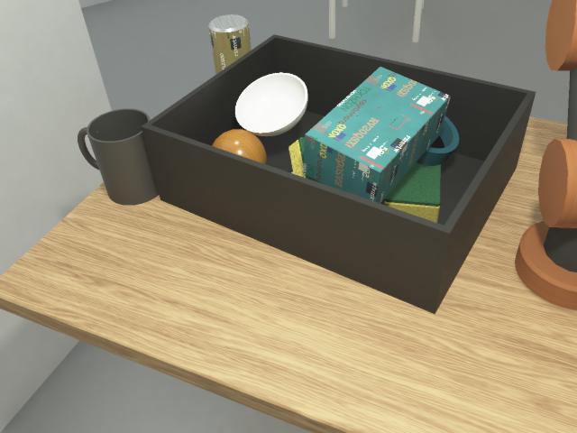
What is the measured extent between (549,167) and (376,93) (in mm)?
212

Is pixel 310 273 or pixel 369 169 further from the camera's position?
pixel 310 273

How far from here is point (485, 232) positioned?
706mm

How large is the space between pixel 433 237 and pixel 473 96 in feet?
0.98

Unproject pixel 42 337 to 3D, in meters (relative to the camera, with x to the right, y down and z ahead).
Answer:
(-0.557, 0.275, 1.290)

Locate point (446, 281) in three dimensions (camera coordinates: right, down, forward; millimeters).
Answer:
(170, 70, 612)

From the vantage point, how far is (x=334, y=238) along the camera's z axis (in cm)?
63.3

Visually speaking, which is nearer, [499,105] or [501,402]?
[501,402]

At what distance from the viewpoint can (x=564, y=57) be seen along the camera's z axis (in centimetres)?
54.6

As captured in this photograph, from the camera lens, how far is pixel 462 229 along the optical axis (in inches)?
23.13

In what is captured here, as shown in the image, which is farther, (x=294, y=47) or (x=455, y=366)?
(x=294, y=47)

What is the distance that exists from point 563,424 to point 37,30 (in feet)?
3.49

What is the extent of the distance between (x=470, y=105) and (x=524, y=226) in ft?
0.59

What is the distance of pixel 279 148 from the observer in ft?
2.83

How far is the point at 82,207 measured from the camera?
789 mm

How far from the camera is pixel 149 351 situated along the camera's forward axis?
60.0 cm

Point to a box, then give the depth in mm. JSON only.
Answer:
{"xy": [374, 134], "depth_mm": 629}

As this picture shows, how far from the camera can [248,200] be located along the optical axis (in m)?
0.68
